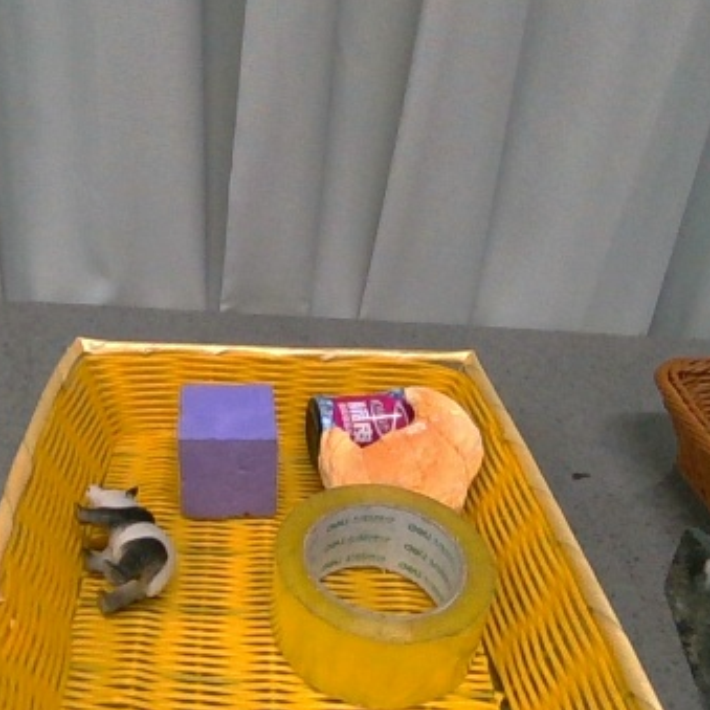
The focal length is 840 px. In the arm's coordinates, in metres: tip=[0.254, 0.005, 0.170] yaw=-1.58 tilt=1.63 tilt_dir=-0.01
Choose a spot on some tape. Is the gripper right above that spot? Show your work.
Tape: at (373, 660)
Going straight down, the gripper lands: below the picture
Error right in the picture: about 0.058 m
Error up in the picture: about 0.204 m
Picture right, in the arm's axes = (cos(yaw), sin(yaw)) = (cos(-1.58), sin(-1.58)) = (-0.009, -1.000)
Picture up, in the arm's axes = (-sin(yaw), cos(yaw)) = (1.000, -0.009)
Move = error right * picture right + error up * picture up = 0.058 * (-0.009, -1.000) + 0.204 * (1.000, -0.009) = (0.203, -0.060) m
New position = tip + move = (0.254, 0.005) + (0.203, -0.060) = (0.457, -0.055) m
Length of the move = sqrt(0.203^2 + (-0.060)^2) = 0.212 m
Lined up (within 0.02 m)? 0.212 >= 0.02, so no
